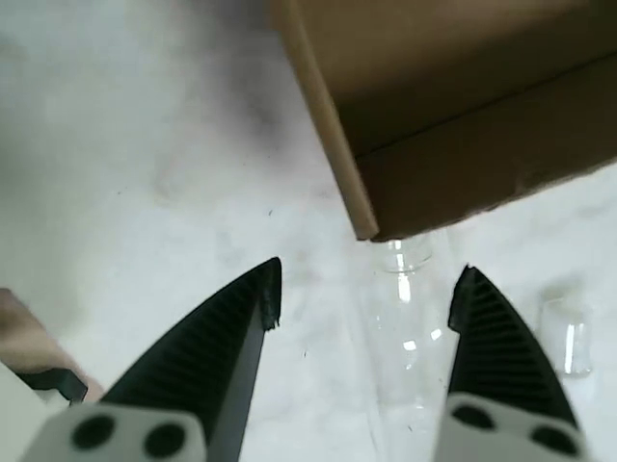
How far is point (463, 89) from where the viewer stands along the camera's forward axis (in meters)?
0.151

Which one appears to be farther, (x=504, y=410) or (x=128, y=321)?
(x=128, y=321)

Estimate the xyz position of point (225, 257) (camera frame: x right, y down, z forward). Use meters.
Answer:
(-0.035, 0.010, 0.164)

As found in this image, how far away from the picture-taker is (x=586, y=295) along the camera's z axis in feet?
0.605

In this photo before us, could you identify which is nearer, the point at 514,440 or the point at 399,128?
the point at 514,440

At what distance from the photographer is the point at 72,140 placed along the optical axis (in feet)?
0.471

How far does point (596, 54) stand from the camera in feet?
0.492

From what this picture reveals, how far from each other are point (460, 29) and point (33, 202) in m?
0.156

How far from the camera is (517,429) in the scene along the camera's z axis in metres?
0.075

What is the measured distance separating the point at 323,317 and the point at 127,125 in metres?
0.101

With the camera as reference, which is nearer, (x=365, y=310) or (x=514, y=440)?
(x=514, y=440)

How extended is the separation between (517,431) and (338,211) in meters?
0.099

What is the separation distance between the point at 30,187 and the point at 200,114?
0.208 ft

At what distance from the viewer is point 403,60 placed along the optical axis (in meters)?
0.146

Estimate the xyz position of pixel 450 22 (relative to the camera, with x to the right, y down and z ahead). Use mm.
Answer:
(43, -68, 143)

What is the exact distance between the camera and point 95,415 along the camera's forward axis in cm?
7.5

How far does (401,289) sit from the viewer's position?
179 mm
